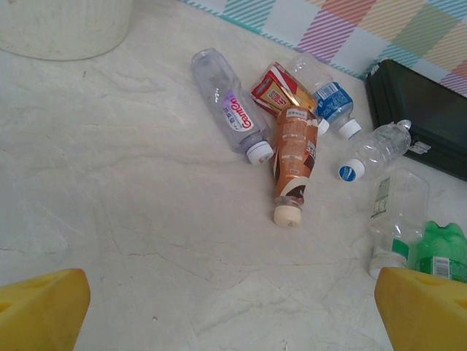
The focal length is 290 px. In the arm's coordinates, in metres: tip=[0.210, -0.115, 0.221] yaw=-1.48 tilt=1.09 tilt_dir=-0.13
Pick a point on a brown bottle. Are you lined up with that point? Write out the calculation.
Brown bottle: at (293, 156)
Where the gripper would land if lowered straight down: (138, 337)
Gap right in the image ≈ 0.149 m
Gap up in the image ≈ 0.200 m
Image right, in the arm's axes = (cos(yaw), sin(yaw)) = (cos(-1.48), sin(-1.48)) = (0.091, -0.996)
Image up, in the arm's axes = (-sin(yaw), cos(yaw)) = (0.996, 0.091)
Move = gap right × image right + gap up × image up = 0.149 × (0.091, -0.996) + 0.200 × (0.996, 0.091) = (0.213, -0.130) m
New position = tip + move = (0.210, -0.115) + (0.213, -0.130) = (0.423, -0.245) m
Distance to move = √(0.213² + (-0.130)²) = 0.250 m
Lined up (within 0.02 m)? 0.250 ≥ 0.02, so no
